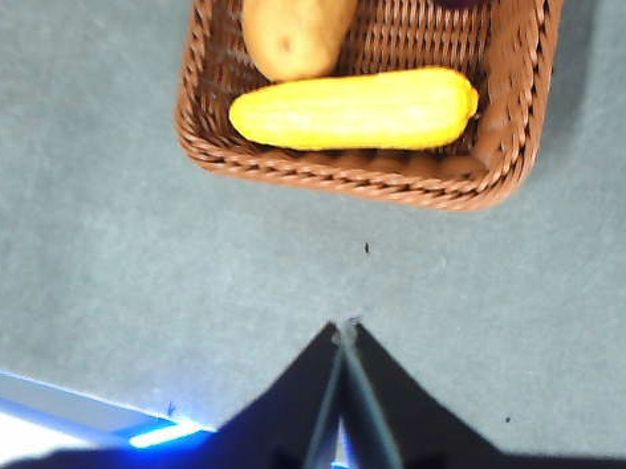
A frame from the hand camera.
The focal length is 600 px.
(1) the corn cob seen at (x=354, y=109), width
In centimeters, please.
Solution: 3.8 cm.
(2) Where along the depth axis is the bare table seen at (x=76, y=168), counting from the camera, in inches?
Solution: 16.3 in.
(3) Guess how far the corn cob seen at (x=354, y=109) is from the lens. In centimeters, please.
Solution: 31.1 cm.
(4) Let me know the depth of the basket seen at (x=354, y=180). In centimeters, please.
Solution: 30.5 cm.
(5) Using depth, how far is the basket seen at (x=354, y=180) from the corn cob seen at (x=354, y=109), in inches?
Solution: 1.5 in.
